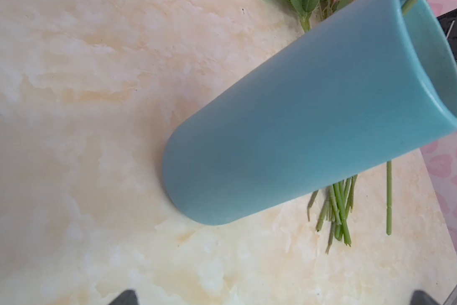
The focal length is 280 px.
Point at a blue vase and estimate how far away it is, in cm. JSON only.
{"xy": [355, 96], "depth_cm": 12.2}
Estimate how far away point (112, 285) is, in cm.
20.4
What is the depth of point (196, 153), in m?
0.205
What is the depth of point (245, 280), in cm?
27.3
